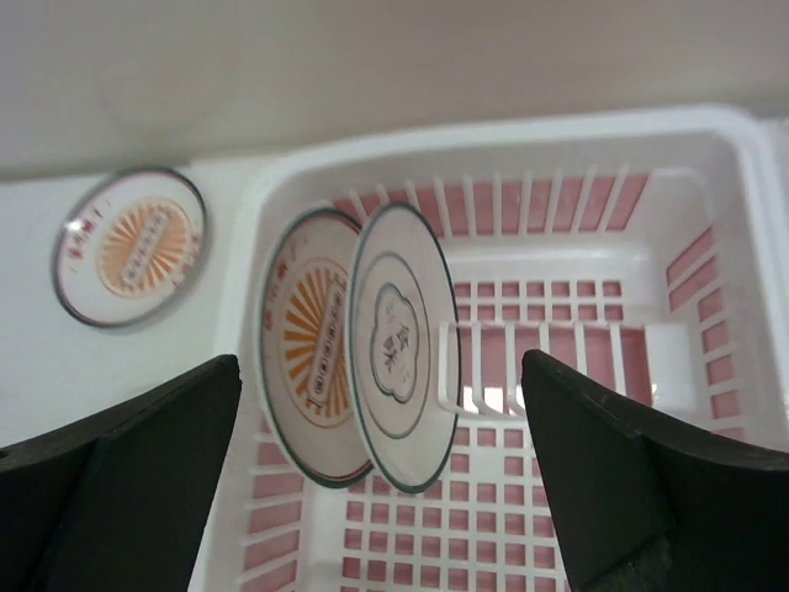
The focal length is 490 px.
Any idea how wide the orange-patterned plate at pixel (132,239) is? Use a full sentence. The orange-patterned plate at pixel (132,239) is approximately 17.6 centimeters in width.
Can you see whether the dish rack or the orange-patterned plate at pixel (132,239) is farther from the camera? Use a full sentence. Comparing the dish rack with the orange-patterned plate at pixel (132,239), the object at greater depth is the orange-patterned plate.
